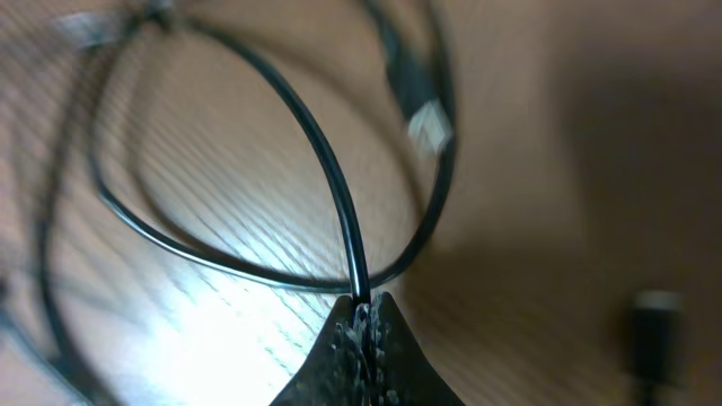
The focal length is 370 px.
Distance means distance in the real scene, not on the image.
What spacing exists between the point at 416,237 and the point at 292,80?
0.07 meters

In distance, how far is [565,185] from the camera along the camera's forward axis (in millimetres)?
120

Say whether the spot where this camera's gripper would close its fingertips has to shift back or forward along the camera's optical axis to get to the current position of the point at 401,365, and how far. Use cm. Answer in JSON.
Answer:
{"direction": "back", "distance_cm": 3.2}

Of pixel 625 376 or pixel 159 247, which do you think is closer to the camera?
pixel 625 376

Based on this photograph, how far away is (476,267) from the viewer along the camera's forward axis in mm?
122

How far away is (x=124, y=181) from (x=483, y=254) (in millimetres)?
138

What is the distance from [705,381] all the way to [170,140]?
0.647ft

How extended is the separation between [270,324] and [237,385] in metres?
0.03

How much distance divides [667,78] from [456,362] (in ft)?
0.38

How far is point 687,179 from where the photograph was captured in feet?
0.38

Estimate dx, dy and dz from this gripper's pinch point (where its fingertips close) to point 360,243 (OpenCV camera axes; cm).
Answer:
(0.1, -2.2, 2.0)

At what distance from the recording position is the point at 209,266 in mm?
136

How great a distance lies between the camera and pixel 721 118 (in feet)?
0.38

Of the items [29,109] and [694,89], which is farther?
[29,109]

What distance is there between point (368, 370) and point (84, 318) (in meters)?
0.14

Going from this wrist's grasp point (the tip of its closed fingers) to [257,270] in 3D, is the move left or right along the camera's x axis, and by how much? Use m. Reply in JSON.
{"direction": "left", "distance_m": 0.036}

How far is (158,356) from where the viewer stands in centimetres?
13.6

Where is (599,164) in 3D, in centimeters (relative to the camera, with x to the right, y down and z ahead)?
(7.9, -1.2, 11.9)

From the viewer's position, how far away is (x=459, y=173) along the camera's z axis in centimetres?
12.5

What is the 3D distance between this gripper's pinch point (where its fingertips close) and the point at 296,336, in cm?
4.3

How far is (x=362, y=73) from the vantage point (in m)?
0.13

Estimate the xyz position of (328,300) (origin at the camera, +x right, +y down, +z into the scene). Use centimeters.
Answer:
(-1.0, 3.5, 12.9)

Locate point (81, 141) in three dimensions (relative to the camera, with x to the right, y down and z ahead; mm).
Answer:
(-112, -24, 147)

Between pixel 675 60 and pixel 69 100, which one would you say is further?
pixel 69 100

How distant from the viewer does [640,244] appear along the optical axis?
0.380 feet
